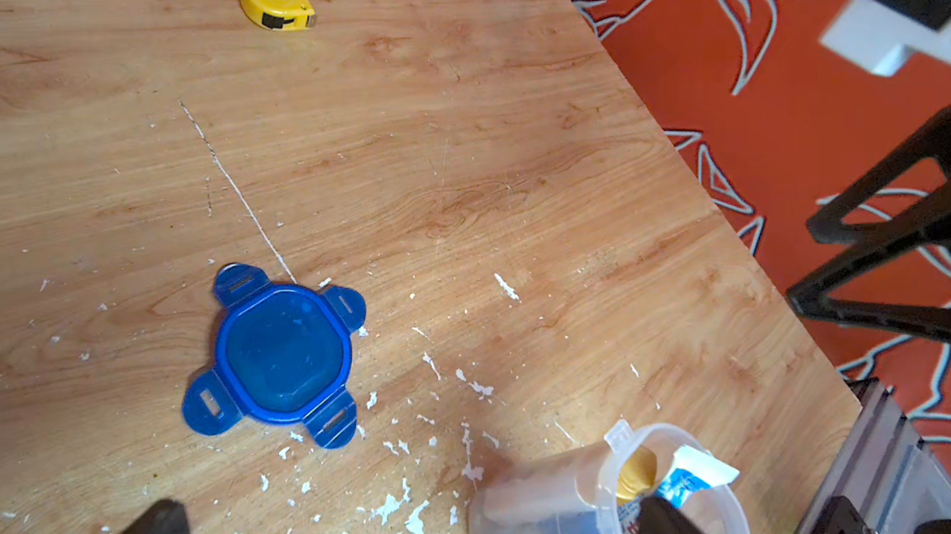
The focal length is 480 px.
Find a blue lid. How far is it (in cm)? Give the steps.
Pixel: (276, 376)
Edges: (268, 422), (284, 284)
Apparent size = √((284 − 268)² + (422 − 284)²) = 139 px
True size ≈ 8.4 cm
Depth = focal length × true size / apparent size = 480 × 8.4 / 139 = 29.0 cm
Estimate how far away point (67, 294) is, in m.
0.279
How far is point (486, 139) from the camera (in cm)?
49.2
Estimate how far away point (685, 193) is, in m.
0.599
